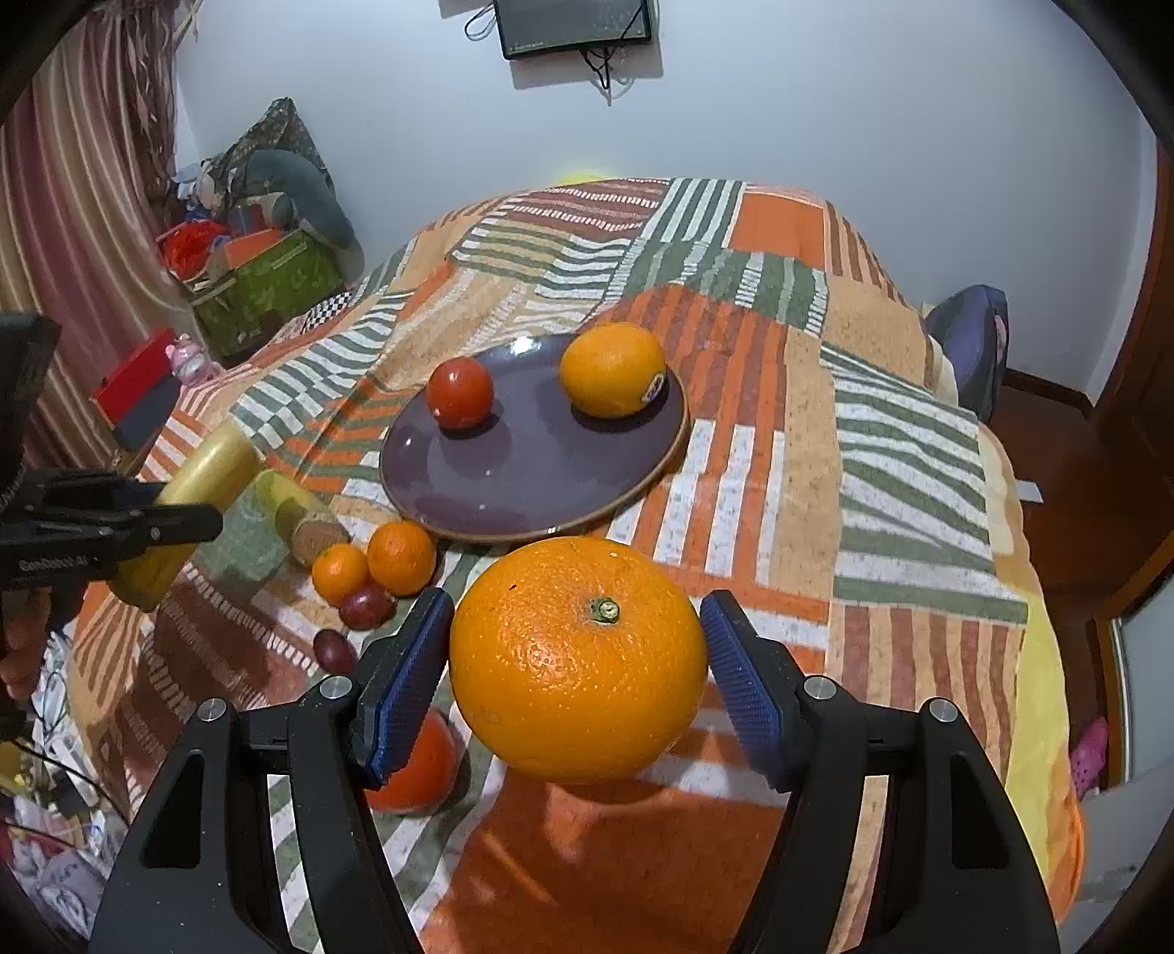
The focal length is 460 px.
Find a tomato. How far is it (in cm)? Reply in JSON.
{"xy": [458, 392], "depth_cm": 27.1}
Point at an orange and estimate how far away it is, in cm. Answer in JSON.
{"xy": [577, 650], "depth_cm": 8.7}
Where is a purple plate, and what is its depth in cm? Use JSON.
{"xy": [544, 468], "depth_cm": 25.6}
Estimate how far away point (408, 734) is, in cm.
7.4
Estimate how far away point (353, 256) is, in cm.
139.0
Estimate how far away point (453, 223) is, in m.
0.509
